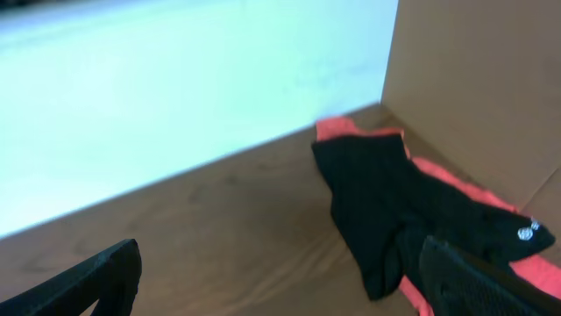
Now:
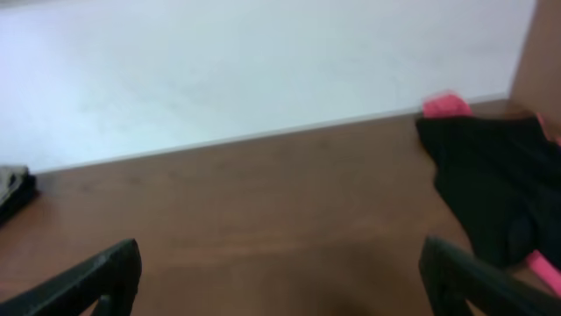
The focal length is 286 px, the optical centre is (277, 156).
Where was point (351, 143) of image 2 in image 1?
[257, 175]
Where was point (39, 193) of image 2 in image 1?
out of view
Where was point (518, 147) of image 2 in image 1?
[389, 169]
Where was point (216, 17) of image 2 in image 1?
[84, 84]
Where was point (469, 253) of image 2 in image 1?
[360, 284]
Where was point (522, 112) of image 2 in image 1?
[390, 119]
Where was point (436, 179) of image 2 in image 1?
[332, 208]
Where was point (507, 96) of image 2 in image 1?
[380, 101]
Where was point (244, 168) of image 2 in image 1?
[157, 226]
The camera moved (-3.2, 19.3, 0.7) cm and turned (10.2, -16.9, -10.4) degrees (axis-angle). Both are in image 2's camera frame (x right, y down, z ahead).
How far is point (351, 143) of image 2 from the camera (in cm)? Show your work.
Same point in image 1: (257, 175)
Lens distortion: small
Without the rotation = (257, 175) rotated by (-10.2, 16.9, 10.4) degrees = (335, 232)
Shift in y = 232 - 143 = 89 px
Pixels from centre = 232 - 156 = 76 px
Depth = (focal length · move down - pixels from centre · move ahead) / shift = (286 · 19.3 - 76 · 0.7) / 89 = (5519.8 - 53.2) / 89 = 5466.6 / 89 = 61.4 cm
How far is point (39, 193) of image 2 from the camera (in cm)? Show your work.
Same point in image 1: out of view, so can't triangulate
Depth ≈ 62.5 cm
